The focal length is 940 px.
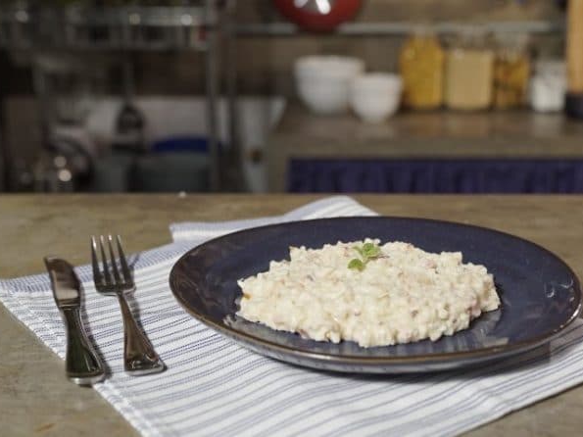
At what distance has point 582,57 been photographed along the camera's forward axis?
253 centimetres

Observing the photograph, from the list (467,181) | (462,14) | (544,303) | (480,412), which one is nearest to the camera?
(480,412)

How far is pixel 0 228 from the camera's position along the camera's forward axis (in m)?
1.13

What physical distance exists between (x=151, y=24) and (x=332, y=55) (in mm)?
627

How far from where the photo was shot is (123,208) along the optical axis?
1202mm

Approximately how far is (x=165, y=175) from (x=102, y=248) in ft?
5.53

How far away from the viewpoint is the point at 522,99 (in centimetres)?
263

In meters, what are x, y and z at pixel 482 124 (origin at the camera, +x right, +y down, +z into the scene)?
(0.49, -0.24, 2.40)

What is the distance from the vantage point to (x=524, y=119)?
8.12 ft

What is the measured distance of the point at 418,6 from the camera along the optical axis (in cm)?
279

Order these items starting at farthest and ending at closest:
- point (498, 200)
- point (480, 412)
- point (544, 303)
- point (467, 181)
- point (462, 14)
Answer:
point (462, 14) → point (467, 181) → point (498, 200) → point (544, 303) → point (480, 412)

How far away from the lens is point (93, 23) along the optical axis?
98.5 inches

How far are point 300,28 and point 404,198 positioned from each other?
63.1 inches

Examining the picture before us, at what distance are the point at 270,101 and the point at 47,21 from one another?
2.42 ft

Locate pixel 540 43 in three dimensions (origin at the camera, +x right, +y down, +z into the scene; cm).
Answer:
(75, -53, 279)

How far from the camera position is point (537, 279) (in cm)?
82

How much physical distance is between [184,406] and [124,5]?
2.01 metres

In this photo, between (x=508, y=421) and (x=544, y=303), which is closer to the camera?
(x=508, y=421)

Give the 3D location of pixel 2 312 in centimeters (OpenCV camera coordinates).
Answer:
(-26, 9, 86)

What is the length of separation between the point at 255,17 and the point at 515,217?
184 centimetres

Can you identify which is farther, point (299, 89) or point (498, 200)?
point (299, 89)

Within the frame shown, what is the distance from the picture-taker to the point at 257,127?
9.77 ft

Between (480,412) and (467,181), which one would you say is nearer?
(480,412)
